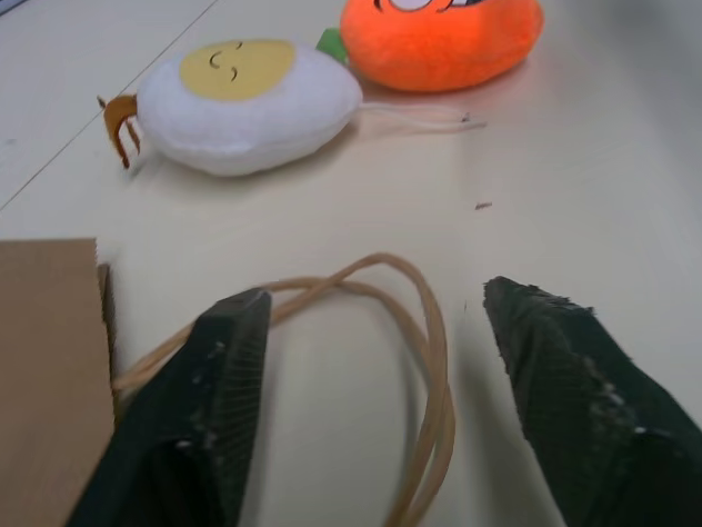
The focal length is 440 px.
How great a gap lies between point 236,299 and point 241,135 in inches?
3.64

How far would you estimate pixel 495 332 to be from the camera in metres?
0.098

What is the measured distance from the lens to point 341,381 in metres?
0.122

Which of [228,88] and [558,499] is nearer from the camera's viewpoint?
[558,499]

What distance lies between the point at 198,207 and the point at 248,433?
0.132m

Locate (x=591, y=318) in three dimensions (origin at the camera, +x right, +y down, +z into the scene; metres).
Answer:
(0.040, 0.009, 0.073)

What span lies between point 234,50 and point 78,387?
0.138 meters

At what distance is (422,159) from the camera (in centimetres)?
18.9

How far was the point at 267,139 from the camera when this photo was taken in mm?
167

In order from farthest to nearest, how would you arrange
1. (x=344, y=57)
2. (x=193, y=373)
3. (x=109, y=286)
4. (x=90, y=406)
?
(x=344, y=57), (x=109, y=286), (x=90, y=406), (x=193, y=373)

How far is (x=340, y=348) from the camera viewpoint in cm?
12.9

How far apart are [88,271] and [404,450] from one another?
0.114m

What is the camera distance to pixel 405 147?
0.641ft

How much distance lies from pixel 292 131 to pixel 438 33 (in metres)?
0.081

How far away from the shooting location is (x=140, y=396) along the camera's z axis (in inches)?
2.53

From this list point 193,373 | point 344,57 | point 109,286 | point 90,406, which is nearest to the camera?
point 193,373

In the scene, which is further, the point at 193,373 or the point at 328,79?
the point at 328,79

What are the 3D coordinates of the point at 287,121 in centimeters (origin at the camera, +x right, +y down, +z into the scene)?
(-2.4, -5.4, 16.7)

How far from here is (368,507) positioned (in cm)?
9.7

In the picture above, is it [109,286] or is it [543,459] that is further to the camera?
[109,286]

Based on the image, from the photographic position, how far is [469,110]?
205mm

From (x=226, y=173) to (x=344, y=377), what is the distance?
0.334 feet

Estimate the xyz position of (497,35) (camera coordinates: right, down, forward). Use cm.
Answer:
(6.5, -10.2, 19.3)
